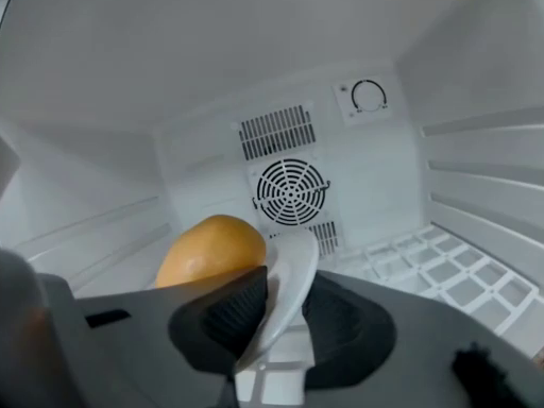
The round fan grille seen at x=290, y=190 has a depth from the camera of one hundred eighty-five millimetres.
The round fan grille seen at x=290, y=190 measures eighty-two millimetres across.
